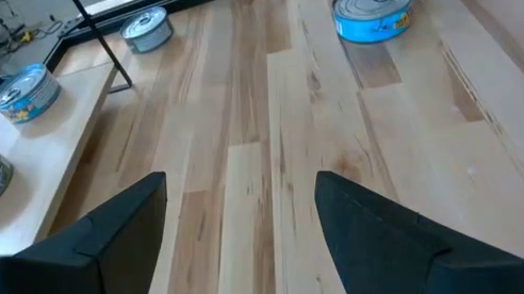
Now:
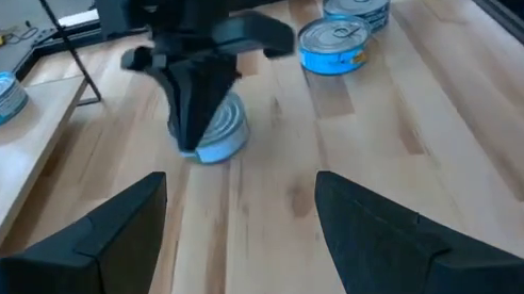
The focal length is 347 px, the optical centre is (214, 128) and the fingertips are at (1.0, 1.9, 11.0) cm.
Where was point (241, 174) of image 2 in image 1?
[282, 151]
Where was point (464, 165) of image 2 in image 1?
out of view
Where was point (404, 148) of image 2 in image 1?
[460, 115]
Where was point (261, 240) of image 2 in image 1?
[309, 217]
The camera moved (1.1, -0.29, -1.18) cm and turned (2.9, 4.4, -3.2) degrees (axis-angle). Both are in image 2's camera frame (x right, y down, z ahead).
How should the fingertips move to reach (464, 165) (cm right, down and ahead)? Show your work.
Match in image 1: out of view, so can't triangulate
Estimated depth ~ 28.5 cm
Right of the camera ~ 20.9 cm
Down from the camera ~ 3.1 cm
Offset = (right, down, depth) - fingertips = (20.9, 3.1, 28.5) - (1.0, 1.9, 11.0) = (19.9, 1.2, 17.5) cm
Between the fingers? no
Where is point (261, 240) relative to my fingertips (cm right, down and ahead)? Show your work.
Match in image 1: (309, 217)
Lens distortion: small
With the camera's turn undone = (309, 217) rotated by (-2.9, -4.4, 3.2) degrees = (277, 239)
Parallax in x = 277 - 261 = 16 px
Pixels from centre = 277 - 214 = 63 px
Depth = (focal length * move right - pixels from centre * move ahead) / parallax = (347 * 1.1 - 63 * (-1.18)) / 16 = (381.7 - (-74.34)) / 16 = 456.04 / 16 = 28.5 cm
Right of the camera = (x - centre x) * depth / focal length = (261 - 214) * 28.5 / 347 = 3.9 cm
Down from the camera = (y - centre y) * depth / focal length = (240 - 128) * 28.5 / 347 = 9.2 cm
Offset = (right, down, depth) - fingertips = (3.9, 9.2, 28.5) - (1.0, 1.9, 11.0) = (2.9, 7.3, 17.5) cm
Between the fingers? no
